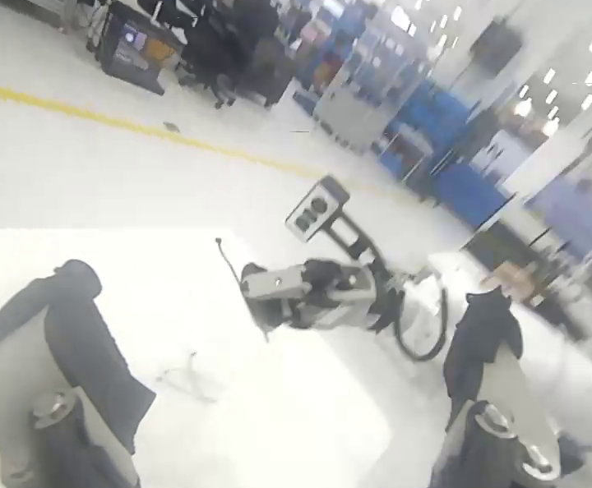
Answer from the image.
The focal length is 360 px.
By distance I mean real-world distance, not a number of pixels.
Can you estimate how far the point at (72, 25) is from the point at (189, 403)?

344 cm or so.

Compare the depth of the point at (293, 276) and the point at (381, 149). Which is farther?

The point at (381, 149), I'd say.

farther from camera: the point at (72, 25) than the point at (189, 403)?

yep

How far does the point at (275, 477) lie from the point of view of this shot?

Maybe 47 cm.

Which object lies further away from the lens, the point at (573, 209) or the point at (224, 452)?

The point at (573, 209) is more distant.

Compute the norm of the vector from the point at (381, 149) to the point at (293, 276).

Somewhere around 635 cm.

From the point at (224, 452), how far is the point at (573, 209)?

That's roughly 683 cm.

